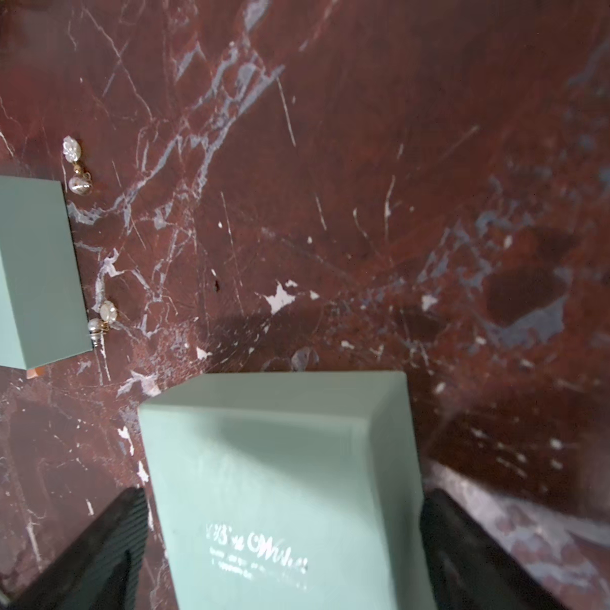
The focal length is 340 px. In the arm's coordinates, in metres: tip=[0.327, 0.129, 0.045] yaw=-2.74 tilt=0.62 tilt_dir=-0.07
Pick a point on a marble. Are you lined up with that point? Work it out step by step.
Marble: at (490, 159)
Spot straight below the gripper: (282, 502)
Error right in the picture: about 0.039 m
Error up in the picture: about 0.087 m
Picture right, in the arm's axes = (cos(yaw), sin(yaw)) = (cos(-2.74), sin(-2.74)) = (-0.920, -0.391)
Picture up, in the arm's axes = (-sin(yaw), cos(yaw)) = (0.391, -0.920)
Move = error right * picture right + error up * picture up = 0.039 * (-0.920, -0.391) + 0.087 * (0.391, -0.920) = (-0.002, -0.095) m
New position = tip + move = (0.327, 0.129) + (-0.002, -0.095) = (0.325, 0.034) m
Distance to move = sqrt((-0.002)^2 + (-0.095)^2) = 0.095 m
Lined up (within 0.02 m)? 0.095 >= 0.02, so no
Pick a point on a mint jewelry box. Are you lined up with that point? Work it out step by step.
Mint jewelry box: at (278, 450)
Spot straight below the gripper: (282, 502)
Error right in the picture: about -0.001 m
Error up in the picture: about 0.017 m
Picture right, in the arm's axes = (cos(yaw), sin(yaw)) = (cos(-2.74), sin(-2.74)) = (-0.920, -0.391)
Picture up, in the arm's axes = (-sin(yaw), cos(yaw)) = (0.391, -0.920)
Move = error right * picture right + error up * picture up = -0.001 * (-0.920, -0.391) + 0.017 * (0.391, -0.920) = (0.008, -0.015) m
New position = tip + move = (0.327, 0.129) + (0.008, -0.015) = (0.335, 0.114) m
Distance to move = sqrt(0.008^2 + (-0.015)^2) = 0.017 m
Lined up (within 0.02 m)? 0.017 < 0.02, so yes
